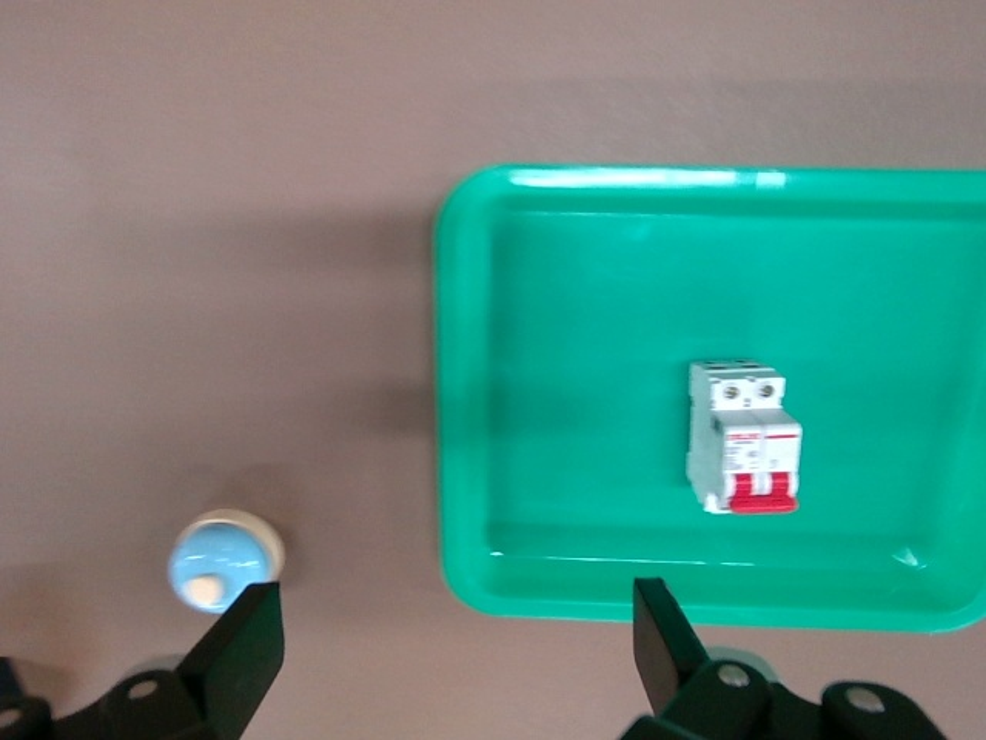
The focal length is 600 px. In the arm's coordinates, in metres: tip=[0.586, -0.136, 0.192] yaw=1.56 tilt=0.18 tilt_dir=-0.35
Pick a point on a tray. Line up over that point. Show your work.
Tray: at (584, 384)
Going straight down, the gripper lands at: (494, 380)
Gap right in the image ≈ 0.053 m
Gap up in the image ≈ -0.002 m
Image right, in the arm's axes = (cos(yaw), sin(yaw)) = (cos(1.56), sin(1.56)) = (0.011, 1.000)
Image up, in the arm's axes = (-sin(yaw), cos(yaw)) = (-1.000, 0.011)
Move = gap right · image right + gap up · image up = 0.053 · (0.011, 1.000) + (-0.002) · (-1.000, 0.011) = (0.003, 0.053) m
Target = tip + move = (0.586, -0.136) + (0.003, 0.053) = (0.589, -0.083) m
Distance to move = √(0.003² + 0.053²) = 0.053 m
Lined up to begin with (within 0.02 m)? 0.053 ≥ 0.02, so no
